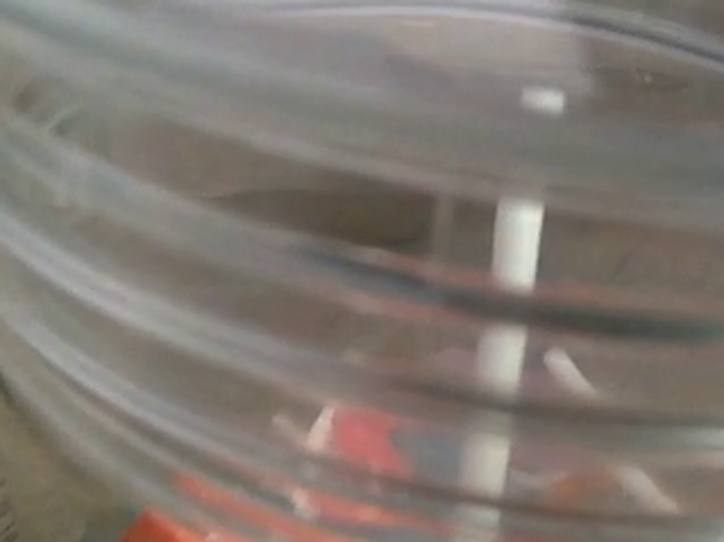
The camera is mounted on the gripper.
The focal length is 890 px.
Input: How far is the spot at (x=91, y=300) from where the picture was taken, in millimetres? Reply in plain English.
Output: Seen from the camera, the spot at (x=91, y=300) lies at a depth of 213mm.
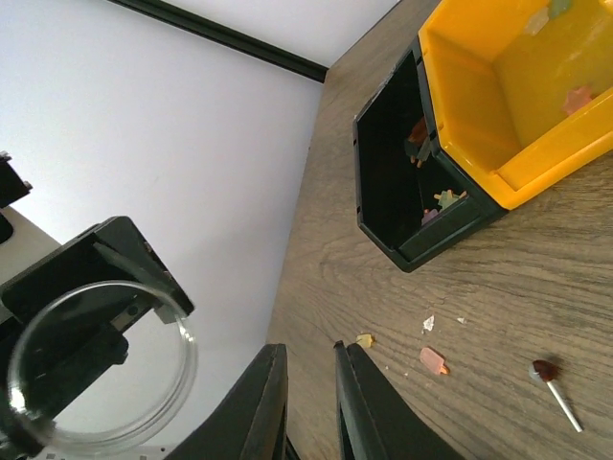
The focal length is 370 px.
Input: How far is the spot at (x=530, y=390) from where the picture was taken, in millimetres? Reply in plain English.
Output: Seen from the camera, the spot at (x=530, y=390) lies at a depth of 249mm.
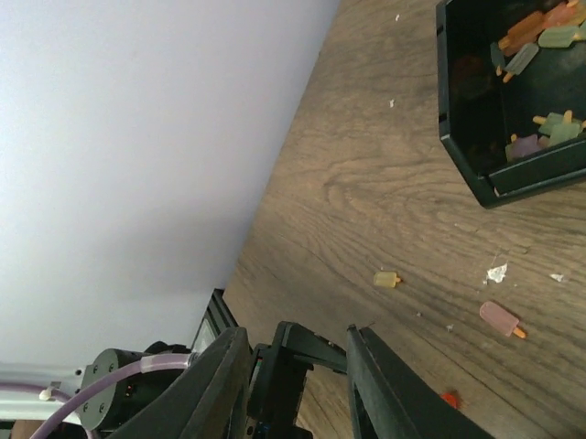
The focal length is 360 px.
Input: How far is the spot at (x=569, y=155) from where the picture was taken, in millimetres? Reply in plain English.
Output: Seen from the camera, the spot at (x=569, y=155) lies at a depth of 220mm.
